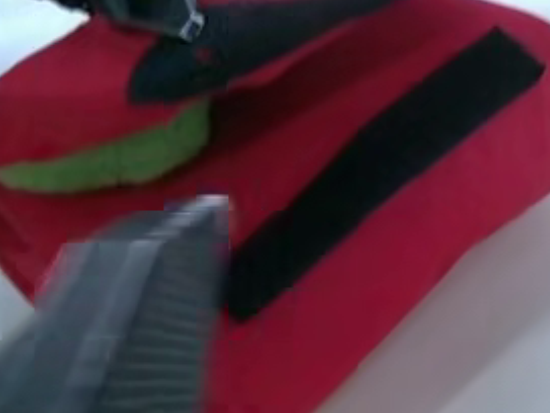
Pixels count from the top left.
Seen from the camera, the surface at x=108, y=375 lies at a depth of 6.7cm.
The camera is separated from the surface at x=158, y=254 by 8.0cm.
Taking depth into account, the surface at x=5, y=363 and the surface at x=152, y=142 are 14.8cm apart.
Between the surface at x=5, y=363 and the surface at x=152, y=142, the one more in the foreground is the surface at x=5, y=363.
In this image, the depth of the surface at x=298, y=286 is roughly 21.0cm.
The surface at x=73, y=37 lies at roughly 20.8cm from the camera.
